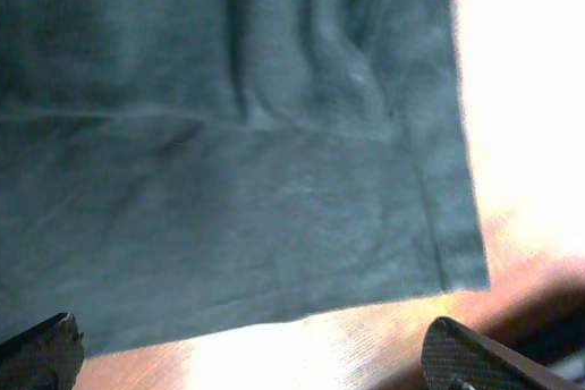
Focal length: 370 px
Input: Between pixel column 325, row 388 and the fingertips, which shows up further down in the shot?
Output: Pixel column 325, row 388 is further down in the shot.
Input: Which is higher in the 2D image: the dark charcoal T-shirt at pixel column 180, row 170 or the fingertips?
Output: In the 2D image, the dark charcoal T-shirt at pixel column 180, row 170 appears higher than the fingertips.
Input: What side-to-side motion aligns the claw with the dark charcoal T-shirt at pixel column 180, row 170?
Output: Maybe 4.2 cm left.
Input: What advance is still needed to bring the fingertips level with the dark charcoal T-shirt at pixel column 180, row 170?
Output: Roughly 12.9 cm.
